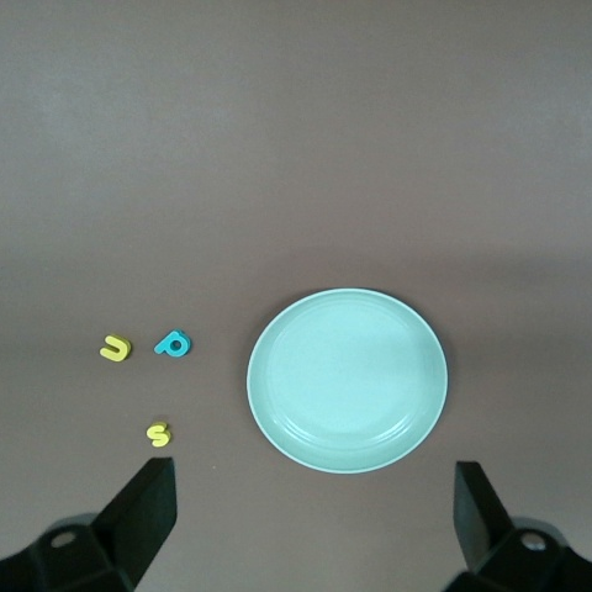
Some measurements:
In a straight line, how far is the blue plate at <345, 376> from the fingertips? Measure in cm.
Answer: ~32.9 centimetres
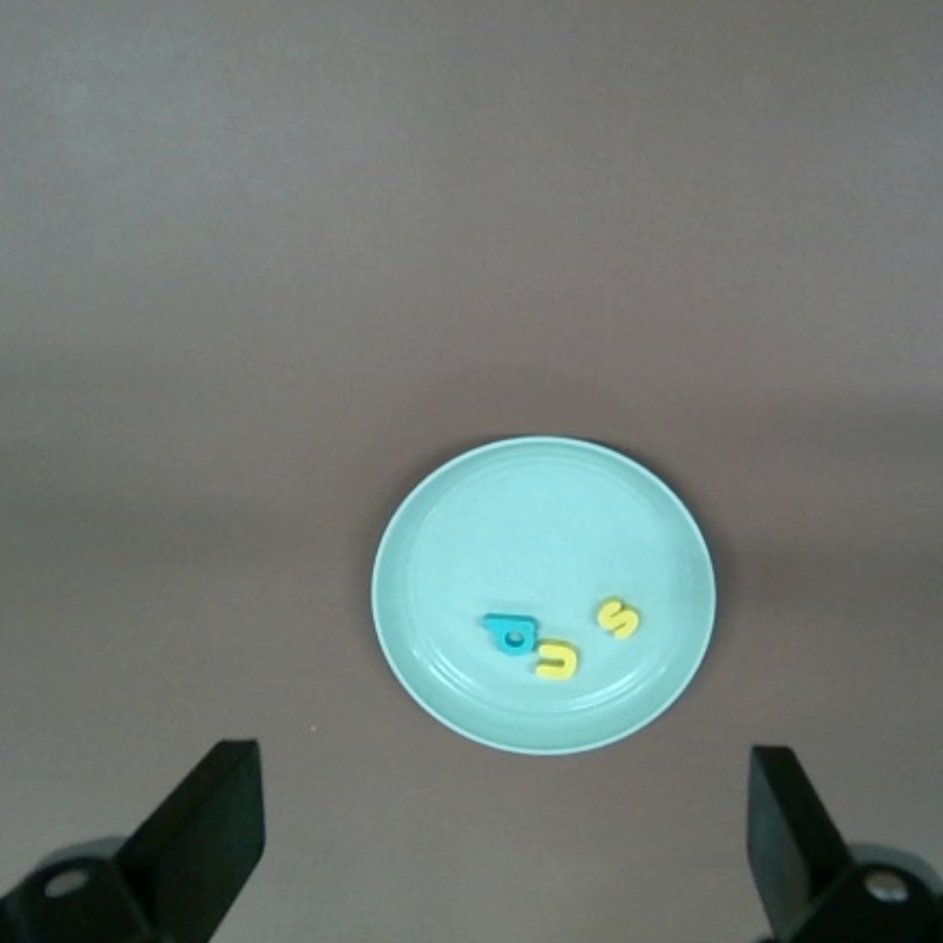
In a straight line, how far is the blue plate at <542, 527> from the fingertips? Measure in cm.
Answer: ~32.9 centimetres
